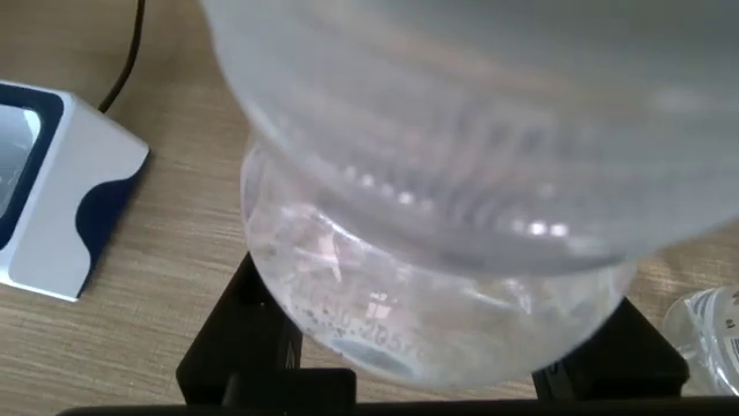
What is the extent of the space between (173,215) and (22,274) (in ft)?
0.277

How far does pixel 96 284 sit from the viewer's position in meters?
0.247

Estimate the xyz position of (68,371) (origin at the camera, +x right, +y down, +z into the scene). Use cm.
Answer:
(-18.3, 10.2, 22.9)

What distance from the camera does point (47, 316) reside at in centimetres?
24.1

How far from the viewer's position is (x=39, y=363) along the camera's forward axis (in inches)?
9.11

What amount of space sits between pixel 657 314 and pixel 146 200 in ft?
1.091

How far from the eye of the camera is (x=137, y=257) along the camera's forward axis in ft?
0.826

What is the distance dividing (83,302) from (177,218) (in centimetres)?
7.7

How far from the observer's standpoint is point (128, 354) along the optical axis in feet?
0.753

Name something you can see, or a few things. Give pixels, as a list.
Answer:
- bottle (427, 231)

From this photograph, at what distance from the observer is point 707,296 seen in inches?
7.36

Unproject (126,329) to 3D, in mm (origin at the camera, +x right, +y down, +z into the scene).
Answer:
(-152, 79, 235)

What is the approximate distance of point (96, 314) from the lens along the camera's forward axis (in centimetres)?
24.0

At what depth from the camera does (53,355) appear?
0.232m

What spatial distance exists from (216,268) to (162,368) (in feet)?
0.214
